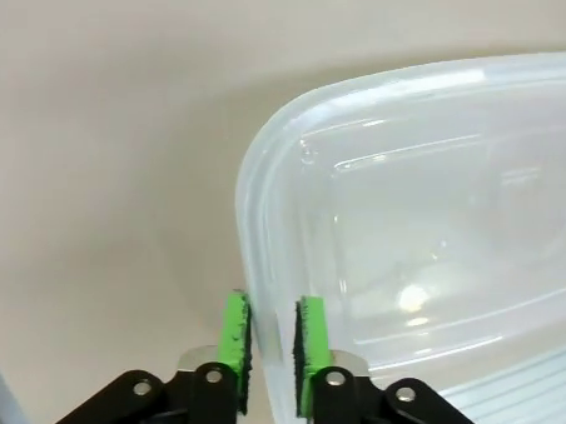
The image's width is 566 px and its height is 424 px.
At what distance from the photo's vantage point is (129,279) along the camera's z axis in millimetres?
243

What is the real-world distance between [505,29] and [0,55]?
0.275m

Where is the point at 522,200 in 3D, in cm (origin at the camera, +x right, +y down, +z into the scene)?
(14.6, -0.7, 25.1)

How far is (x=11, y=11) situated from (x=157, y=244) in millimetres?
150

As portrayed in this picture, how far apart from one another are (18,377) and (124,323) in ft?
0.321

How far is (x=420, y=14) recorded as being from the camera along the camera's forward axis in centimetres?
21.5

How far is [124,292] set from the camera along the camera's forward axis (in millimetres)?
245

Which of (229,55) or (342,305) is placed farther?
(342,305)

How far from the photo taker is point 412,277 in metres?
0.259

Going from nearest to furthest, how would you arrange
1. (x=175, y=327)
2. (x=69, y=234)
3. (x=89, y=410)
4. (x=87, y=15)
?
(x=89, y=410) < (x=87, y=15) < (x=69, y=234) < (x=175, y=327)

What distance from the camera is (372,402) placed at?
0.108m

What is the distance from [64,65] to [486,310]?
0.949ft

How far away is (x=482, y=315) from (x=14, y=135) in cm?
30.2

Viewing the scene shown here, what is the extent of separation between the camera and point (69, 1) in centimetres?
19.4

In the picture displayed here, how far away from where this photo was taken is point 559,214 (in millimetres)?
257

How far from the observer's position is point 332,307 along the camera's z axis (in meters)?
0.259

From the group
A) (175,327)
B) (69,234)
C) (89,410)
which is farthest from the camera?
(175,327)

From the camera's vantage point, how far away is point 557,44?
8.87 inches

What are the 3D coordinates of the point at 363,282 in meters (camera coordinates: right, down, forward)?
(0.047, 0.040, 0.256)

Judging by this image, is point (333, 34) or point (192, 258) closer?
point (333, 34)

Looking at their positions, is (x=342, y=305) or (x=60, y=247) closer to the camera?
(x=60, y=247)

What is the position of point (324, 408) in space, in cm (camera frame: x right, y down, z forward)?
(1.1, 4.6, 10.1)

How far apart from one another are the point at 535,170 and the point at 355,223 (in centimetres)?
11.8
